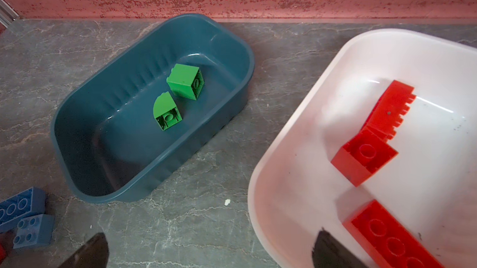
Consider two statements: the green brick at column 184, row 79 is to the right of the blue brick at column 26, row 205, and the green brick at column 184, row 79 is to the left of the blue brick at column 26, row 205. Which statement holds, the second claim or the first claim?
The first claim.
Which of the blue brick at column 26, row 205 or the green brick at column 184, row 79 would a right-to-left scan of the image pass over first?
The green brick.
